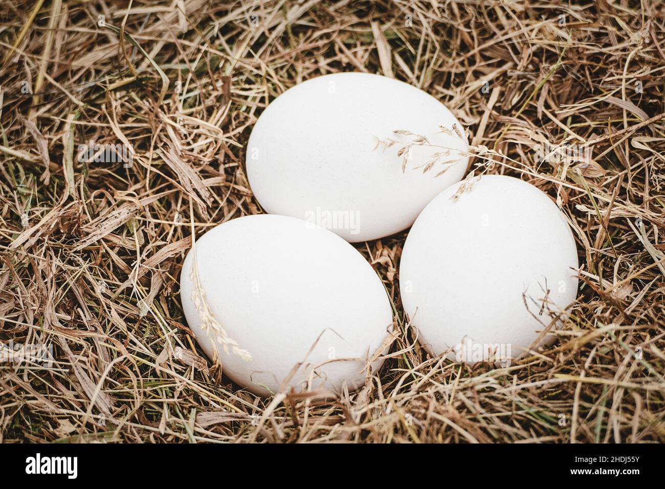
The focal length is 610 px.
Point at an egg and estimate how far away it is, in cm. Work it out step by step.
Pixel: (354, 154)
Endpoints: (246, 160), (465, 148)
Size in pixels = sqrt((465 - 246)^2 + (160 - 148)^2) = 219 px
True size ≈ 6.0 cm
Distance from the camera = focal length * true size / size in pixels = 610 * 6.0 / 219 = 16.7 cm
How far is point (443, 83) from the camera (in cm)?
19.8
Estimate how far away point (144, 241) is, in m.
0.18
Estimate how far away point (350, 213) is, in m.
0.17
